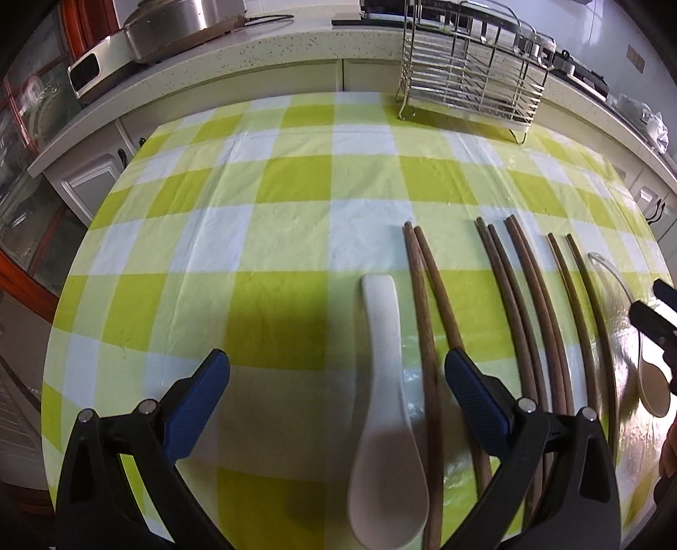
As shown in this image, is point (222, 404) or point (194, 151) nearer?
point (222, 404)

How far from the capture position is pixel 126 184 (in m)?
0.22

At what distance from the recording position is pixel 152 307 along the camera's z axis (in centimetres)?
14.3

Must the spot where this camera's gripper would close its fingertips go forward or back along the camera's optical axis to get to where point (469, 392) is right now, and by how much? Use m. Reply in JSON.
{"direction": "back", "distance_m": 0.047}

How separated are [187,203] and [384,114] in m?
0.22

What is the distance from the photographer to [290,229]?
16.9 centimetres

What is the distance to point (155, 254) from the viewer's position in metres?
0.17

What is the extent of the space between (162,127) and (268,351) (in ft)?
1.29

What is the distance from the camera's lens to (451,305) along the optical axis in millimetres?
138

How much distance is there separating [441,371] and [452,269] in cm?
6.3

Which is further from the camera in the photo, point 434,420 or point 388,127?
point 388,127

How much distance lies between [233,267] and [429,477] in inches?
6.42

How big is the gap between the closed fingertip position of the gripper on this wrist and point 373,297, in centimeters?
3.2

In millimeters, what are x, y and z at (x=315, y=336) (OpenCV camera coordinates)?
(-12, 30, 133)

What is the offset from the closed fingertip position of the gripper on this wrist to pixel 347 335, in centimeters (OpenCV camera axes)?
(0.6, -0.5, 0.3)

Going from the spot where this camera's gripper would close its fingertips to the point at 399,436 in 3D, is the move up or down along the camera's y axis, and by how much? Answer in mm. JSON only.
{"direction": "down", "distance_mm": 38}

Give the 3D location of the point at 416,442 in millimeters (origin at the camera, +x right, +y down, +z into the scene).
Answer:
(37, 77, 100)

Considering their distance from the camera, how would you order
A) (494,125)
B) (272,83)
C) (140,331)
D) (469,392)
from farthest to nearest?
(272,83), (494,125), (140,331), (469,392)

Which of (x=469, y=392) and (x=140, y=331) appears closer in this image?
(x=469, y=392)

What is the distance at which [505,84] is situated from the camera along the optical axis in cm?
17.7

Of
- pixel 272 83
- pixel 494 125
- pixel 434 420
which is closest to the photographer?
pixel 434 420

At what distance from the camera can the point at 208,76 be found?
229 mm

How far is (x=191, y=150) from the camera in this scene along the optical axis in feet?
0.77

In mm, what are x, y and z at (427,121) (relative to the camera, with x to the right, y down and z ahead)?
(100, -175, 241)

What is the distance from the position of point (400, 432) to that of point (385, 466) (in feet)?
0.06

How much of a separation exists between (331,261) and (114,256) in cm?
19.6

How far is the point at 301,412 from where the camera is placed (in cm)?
11.4
